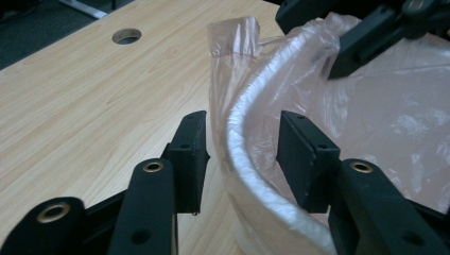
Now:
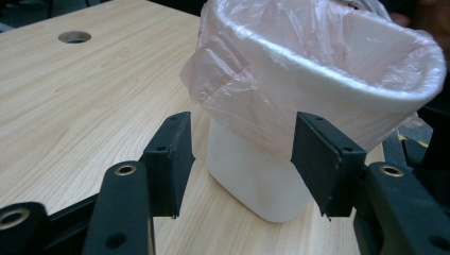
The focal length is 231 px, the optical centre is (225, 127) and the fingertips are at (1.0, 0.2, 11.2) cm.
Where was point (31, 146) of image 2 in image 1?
[85, 165]
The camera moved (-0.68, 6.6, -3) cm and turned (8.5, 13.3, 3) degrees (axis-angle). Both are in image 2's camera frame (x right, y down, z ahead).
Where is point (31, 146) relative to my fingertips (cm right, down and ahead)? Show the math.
Same point in image 1: (85, 165)
Lens distortion: small
With the camera's turn undone = (85, 165) rotated by (-8.5, -13.3, -3) degrees = (-7, 224)
Shift in y = 224 - 146 = 78 px
Pixels from centre = 224 - 127 = 97 px
Depth = (focal length * move down - pixels from centre * move ahead) / shift = (231 * 6.6 - 97 * (-3)) / 78 = (1524.6 - (-291)) / 78 = 1815.6 / 78 = 23.3 cm
Right of the camera: about -19.8 cm
Down from the camera: about 1.9 cm
From the fingertips = (right, down, depth) - fingertips = (-19.8, 1.9, 23.3) - (1.0, 0.2, 11.2) = (-20.8, 1.7, 12.1) cm
Between the fingers? no
